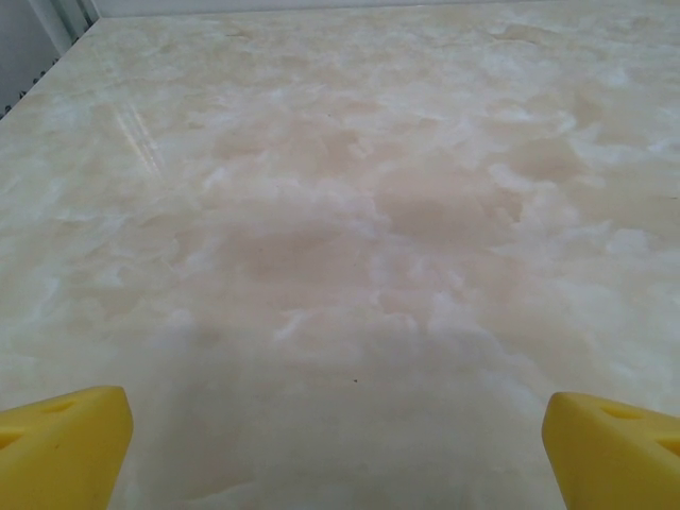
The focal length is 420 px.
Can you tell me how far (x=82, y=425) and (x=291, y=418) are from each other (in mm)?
81

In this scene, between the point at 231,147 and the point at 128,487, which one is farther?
the point at 231,147

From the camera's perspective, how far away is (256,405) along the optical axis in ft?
0.499

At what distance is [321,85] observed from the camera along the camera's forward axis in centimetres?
28.2

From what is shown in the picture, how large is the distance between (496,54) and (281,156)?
17.5 cm

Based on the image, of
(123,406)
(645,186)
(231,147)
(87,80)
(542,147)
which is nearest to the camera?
(123,406)

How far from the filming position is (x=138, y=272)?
0.194 meters

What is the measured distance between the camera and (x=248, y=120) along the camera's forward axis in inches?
10.35

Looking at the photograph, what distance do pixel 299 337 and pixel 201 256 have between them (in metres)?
0.065

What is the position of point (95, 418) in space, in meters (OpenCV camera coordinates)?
(-0.047, 0.032, 0.082)

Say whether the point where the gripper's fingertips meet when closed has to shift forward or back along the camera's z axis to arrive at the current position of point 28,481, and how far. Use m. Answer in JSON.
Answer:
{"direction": "back", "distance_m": 0.028}

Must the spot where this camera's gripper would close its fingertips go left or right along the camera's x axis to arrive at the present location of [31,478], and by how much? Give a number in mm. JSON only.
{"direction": "left", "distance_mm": 49}

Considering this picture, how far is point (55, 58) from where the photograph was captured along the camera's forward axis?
37.0 centimetres

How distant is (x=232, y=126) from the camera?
0.260 meters

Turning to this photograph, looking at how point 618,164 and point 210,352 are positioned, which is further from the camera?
point 618,164

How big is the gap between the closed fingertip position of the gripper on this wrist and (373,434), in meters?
0.057

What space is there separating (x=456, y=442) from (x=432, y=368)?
27mm

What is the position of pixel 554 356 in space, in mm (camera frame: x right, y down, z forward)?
(83, 37, 155)

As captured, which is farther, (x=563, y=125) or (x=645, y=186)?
(x=563, y=125)

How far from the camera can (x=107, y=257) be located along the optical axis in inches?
7.92

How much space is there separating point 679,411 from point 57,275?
258mm

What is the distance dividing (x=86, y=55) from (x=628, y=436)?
41.6cm

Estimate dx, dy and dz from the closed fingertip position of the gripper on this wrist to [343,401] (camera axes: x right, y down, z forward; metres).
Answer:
(0.003, 0.017, 0.057)

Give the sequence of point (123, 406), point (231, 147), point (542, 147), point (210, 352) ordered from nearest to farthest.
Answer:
point (123, 406)
point (210, 352)
point (542, 147)
point (231, 147)

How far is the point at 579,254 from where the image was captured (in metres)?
0.182

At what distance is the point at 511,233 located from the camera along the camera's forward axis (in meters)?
0.192

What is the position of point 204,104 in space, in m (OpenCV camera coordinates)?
(-0.086, -0.103, 0.278)
